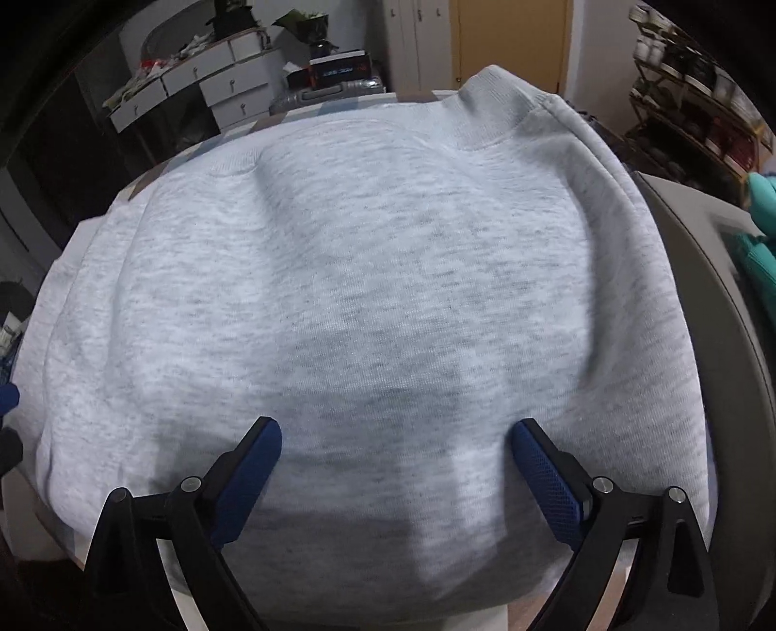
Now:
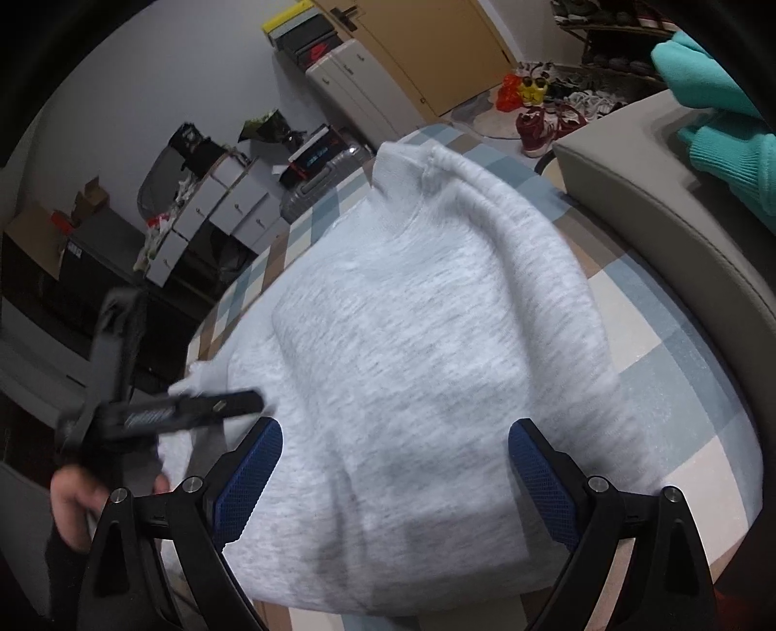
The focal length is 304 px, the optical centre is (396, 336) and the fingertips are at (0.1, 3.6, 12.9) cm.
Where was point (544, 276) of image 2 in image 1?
[656, 264]
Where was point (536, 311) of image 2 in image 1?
[642, 293]
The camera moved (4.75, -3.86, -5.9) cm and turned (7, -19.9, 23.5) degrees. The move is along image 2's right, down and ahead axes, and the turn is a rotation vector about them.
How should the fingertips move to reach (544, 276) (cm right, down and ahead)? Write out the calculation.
In image 1: (656, 264)
Lens distortion: too large to triangulate
Estimated depth ≈ 12.1 cm
Right of the camera ≈ 6.6 cm
Down from the camera ≈ -2.7 cm
From the fingertips = (right, down, depth) - fingertips = (6.6, -2.7, 12.1) - (0.1, 3.6, 12.9) = (6.5, -6.3, -0.8) cm
If I closed now, would that point be between the fingertips? no
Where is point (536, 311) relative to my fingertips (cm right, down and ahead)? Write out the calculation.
In image 1: (642, 293)
Lens distortion: too large to triangulate
Estimated depth ≈ 12.1 cm
Right of the camera ≈ 6.1 cm
Down from the camera ≈ -1.1 cm
From the fingertips = (right, down, depth) - fingertips = (6.1, -1.1, 12.1) - (0.1, 3.6, 12.9) = (6.0, -4.7, -0.8) cm
If I closed now, would that point be between the fingertips? no
